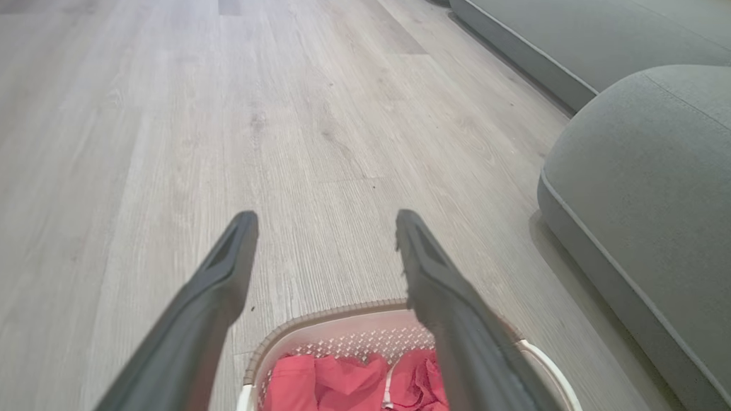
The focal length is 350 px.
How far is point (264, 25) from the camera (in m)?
1.327
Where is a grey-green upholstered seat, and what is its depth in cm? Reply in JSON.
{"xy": [678, 175], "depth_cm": 43.2}
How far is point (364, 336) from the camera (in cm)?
41.5
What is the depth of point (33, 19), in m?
1.129
